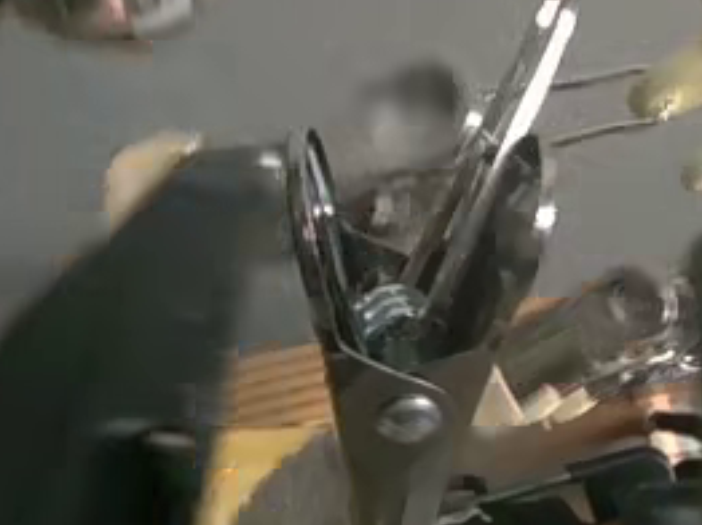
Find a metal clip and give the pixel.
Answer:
(411,304)

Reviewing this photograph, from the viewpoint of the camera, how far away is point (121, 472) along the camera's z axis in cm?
6.8

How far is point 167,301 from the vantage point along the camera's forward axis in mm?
77

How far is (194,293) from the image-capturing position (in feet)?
0.26

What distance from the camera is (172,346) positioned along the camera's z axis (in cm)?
7.4

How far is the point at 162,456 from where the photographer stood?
0.07m

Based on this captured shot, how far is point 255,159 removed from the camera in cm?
10.4
